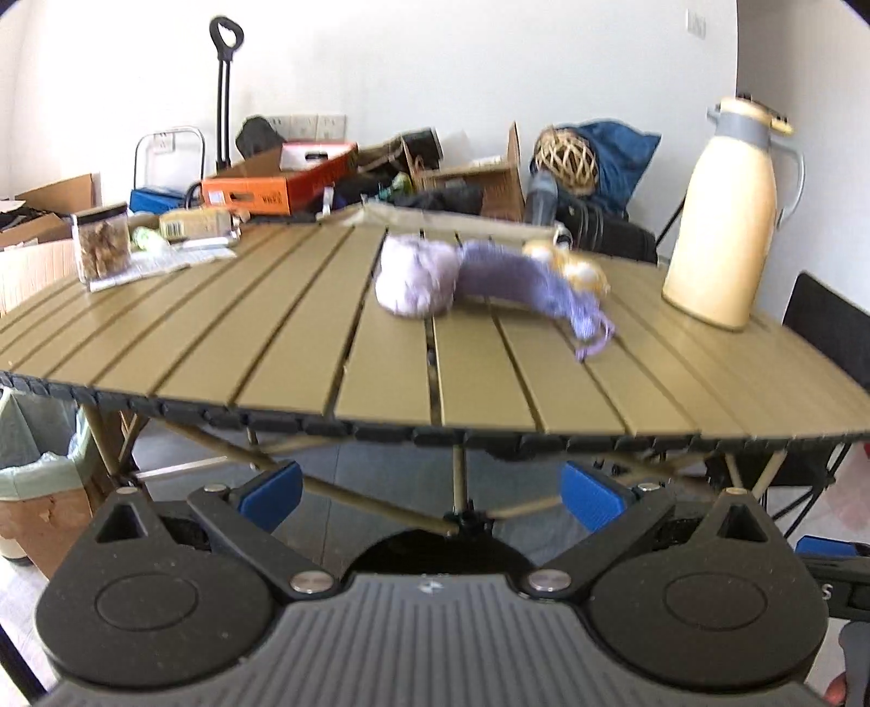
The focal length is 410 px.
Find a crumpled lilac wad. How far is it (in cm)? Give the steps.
Location: (416, 283)
Edges: (409, 317), (425, 239)
Span in the image = √((425 − 409)² + (317 − 239)²) = 80 px
Real span ≈ 6.7 cm
Depth = focal length × real span ÷ span in the image = 410 × 6.7 ÷ 80 = 34.3 cm
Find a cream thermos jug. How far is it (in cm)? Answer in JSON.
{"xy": [726, 218], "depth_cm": 39.4}
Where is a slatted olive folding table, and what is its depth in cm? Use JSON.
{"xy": [272, 348], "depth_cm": 27.8}
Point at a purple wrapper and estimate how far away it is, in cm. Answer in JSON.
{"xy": [536, 286], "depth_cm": 34.9}
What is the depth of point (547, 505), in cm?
38.2
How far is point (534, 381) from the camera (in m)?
0.273
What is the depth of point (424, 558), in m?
0.420
